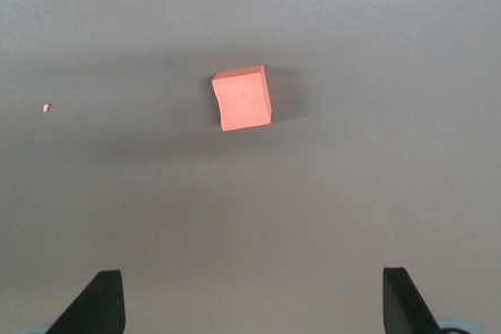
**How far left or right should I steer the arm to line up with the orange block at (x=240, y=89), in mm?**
With respect to the gripper tips, the lateral displacement of the orange block at (x=240, y=89) is 35 millimetres to the left.

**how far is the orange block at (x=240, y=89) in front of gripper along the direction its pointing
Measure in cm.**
The approach depth from the fingertips to the orange block at (x=240, y=89) is about 35.8 centimetres.

